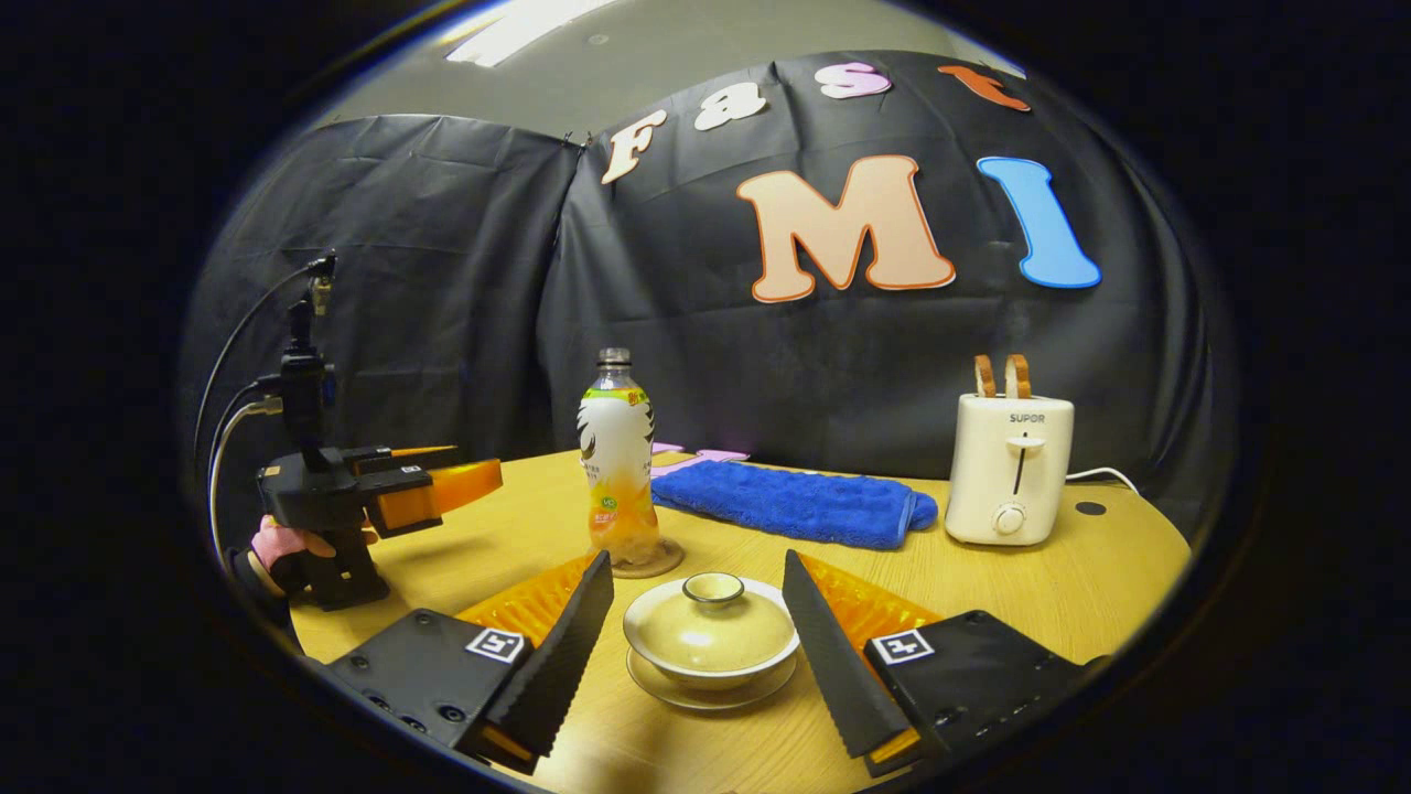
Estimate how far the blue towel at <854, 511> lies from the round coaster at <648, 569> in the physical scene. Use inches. Close to 9.4 in.
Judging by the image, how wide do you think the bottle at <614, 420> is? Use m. The bottle at <614, 420>: about 0.058 m.
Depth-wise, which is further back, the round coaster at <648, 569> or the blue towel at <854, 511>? It would be the blue towel.
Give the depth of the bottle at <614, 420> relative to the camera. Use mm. It's 272 mm away.
